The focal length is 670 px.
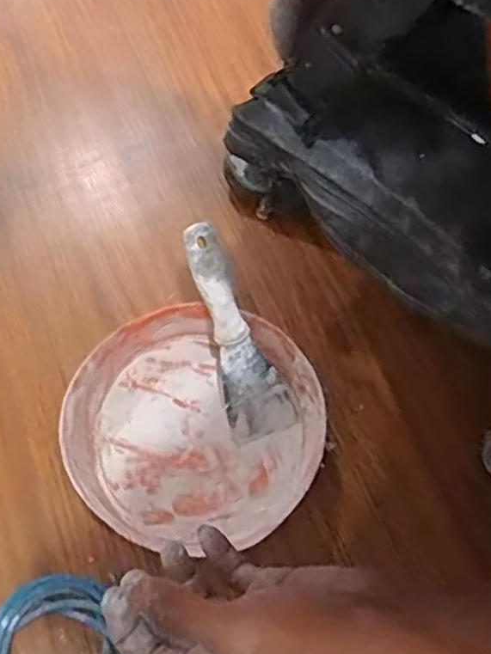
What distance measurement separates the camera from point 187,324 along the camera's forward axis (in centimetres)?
62.7

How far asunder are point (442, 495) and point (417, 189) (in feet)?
1.099

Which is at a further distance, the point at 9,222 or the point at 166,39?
the point at 166,39

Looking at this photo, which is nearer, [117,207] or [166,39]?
[117,207]

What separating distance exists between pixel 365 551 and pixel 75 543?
23.4 centimetres

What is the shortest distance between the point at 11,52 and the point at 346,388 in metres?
0.569

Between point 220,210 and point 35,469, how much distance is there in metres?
0.313

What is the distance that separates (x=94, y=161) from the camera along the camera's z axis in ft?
2.372

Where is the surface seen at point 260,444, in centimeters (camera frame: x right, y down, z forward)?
(1.3, 10.2, 59.8)

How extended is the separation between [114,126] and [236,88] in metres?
0.148

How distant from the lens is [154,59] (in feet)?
2.595

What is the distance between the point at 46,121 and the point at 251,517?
48.9 cm

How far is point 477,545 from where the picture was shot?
1.811 ft

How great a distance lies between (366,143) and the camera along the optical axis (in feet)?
1.196

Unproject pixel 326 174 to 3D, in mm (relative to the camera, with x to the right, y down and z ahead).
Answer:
(44, -83, 364)

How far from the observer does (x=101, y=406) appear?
0.602 metres

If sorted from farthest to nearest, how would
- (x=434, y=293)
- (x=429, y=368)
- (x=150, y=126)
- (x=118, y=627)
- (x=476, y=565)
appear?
(x=150, y=126)
(x=429, y=368)
(x=476, y=565)
(x=118, y=627)
(x=434, y=293)

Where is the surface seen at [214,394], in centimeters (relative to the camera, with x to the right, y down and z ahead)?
(-2.8, 6.1, 61.5)

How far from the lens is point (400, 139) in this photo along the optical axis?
356 millimetres

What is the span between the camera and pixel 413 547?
555 millimetres

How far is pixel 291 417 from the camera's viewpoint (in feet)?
1.977

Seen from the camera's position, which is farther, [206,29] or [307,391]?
[206,29]

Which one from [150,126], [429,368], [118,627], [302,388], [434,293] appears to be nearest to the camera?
[434,293]
